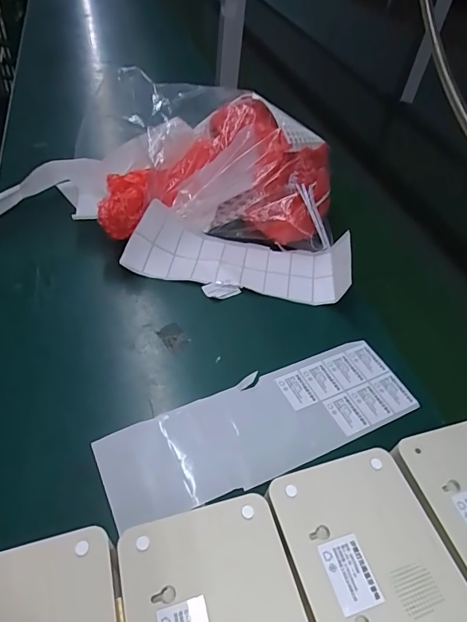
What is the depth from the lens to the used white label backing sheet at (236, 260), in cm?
53.1
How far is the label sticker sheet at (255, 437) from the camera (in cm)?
39.9
